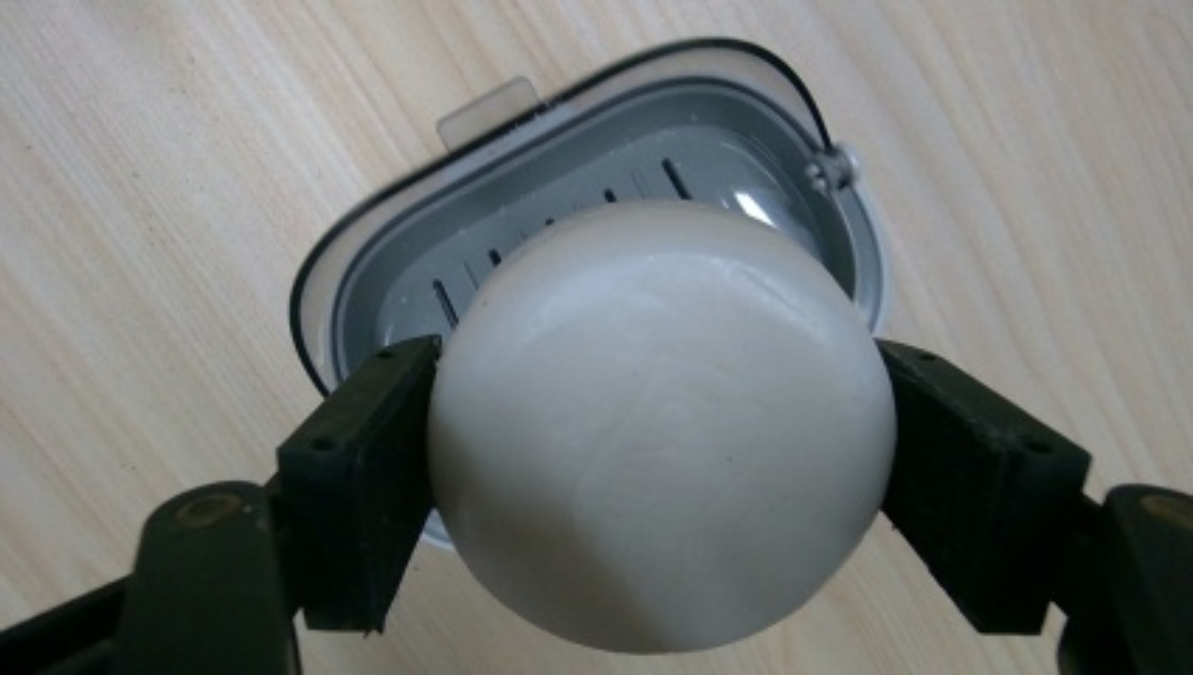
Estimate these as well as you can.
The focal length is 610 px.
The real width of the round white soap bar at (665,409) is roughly 6.4 cm.
